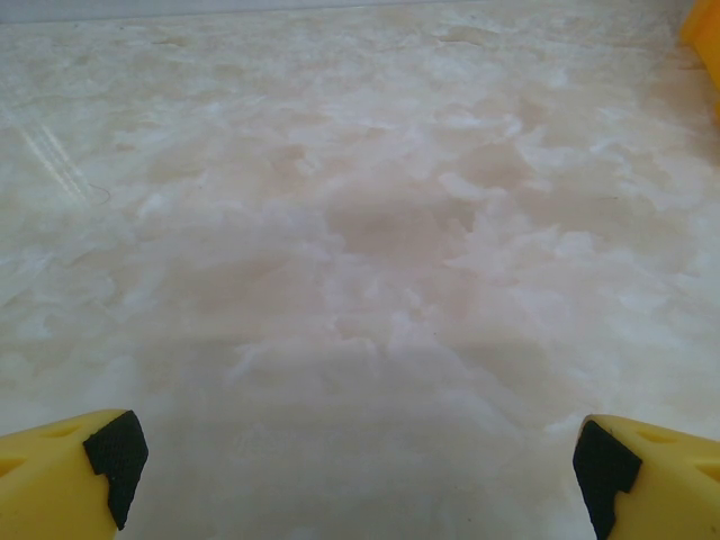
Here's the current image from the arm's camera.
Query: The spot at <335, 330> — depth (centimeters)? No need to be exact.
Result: 18 cm.
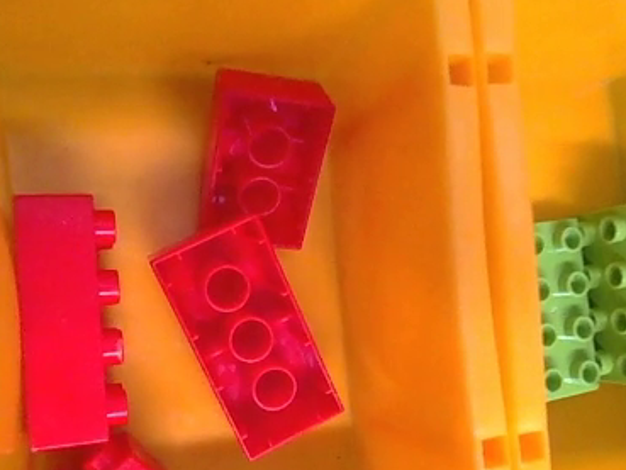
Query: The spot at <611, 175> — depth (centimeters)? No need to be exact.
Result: 26 cm.
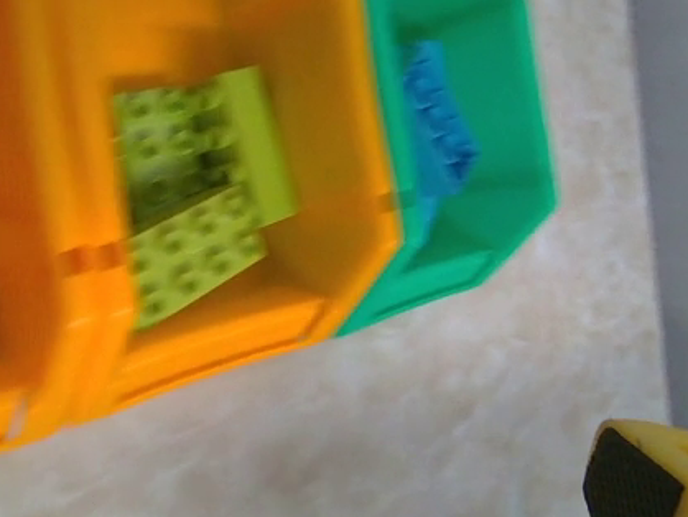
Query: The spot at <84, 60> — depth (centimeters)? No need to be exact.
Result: 16 cm.
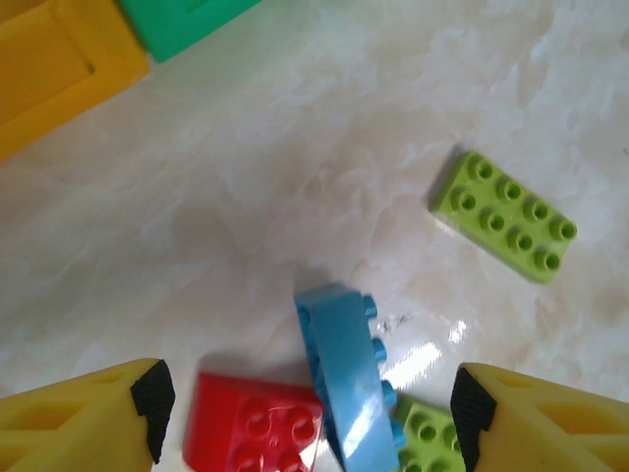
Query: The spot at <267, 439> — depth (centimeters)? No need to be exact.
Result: 14 cm.
